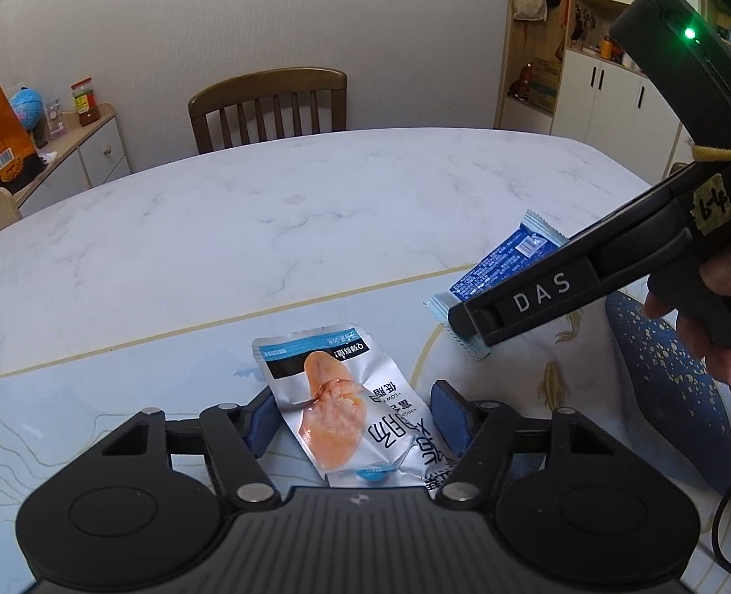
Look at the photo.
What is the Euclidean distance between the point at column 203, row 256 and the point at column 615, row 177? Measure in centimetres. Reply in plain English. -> ~53.6 centimeters
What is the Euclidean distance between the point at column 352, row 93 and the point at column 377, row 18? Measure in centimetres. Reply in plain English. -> ~26.0 centimeters
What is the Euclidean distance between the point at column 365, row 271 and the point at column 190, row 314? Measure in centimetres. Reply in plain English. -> ~11.4 centimeters
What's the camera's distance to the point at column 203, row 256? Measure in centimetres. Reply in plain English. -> That's 23.5 centimeters.
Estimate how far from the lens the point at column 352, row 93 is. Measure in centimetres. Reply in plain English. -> 92.6 centimeters from the camera.
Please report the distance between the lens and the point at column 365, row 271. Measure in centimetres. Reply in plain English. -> The camera is 22.4 centimeters from the point at column 365, row 271.
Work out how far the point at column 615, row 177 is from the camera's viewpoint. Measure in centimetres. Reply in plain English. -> It's roughly 39.7 centimeters from the lens.
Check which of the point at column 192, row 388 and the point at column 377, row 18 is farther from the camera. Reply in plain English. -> The point at column 377, row 18 is more distant.
